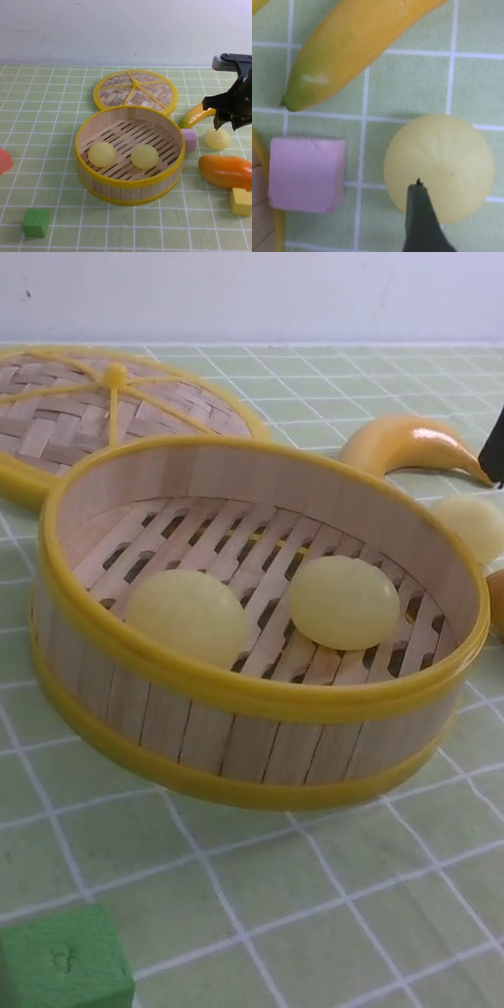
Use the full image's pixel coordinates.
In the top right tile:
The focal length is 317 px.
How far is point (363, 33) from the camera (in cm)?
16.0
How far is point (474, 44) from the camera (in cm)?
18.3
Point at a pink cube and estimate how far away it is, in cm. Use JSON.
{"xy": [307, 174], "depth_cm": 16.0}
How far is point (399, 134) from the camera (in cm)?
16.3
